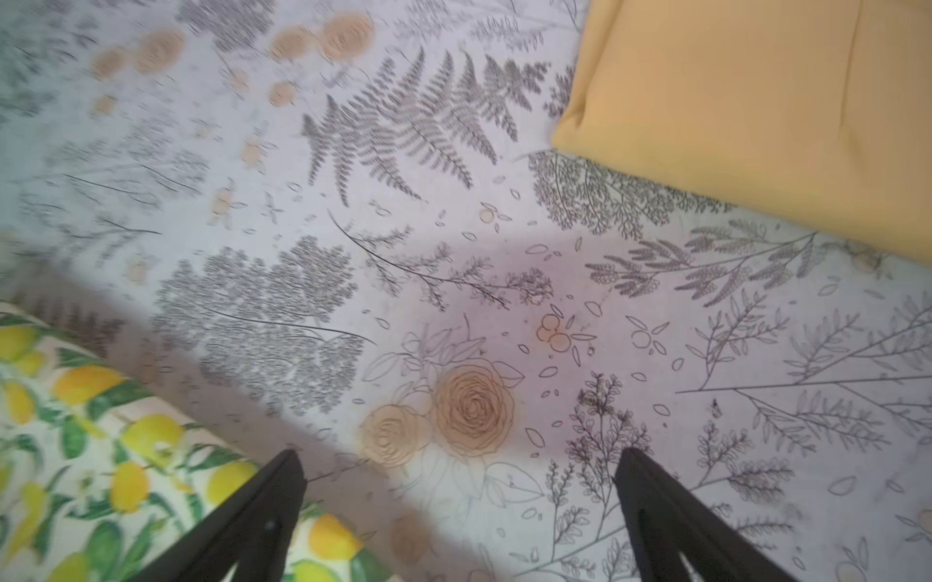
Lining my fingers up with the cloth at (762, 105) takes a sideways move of 13.6 cm right.
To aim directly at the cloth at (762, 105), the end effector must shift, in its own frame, up.
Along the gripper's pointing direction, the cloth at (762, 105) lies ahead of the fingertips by 10.5 cm.
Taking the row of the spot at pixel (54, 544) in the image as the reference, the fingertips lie above it.
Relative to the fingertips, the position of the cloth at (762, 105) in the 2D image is higher.
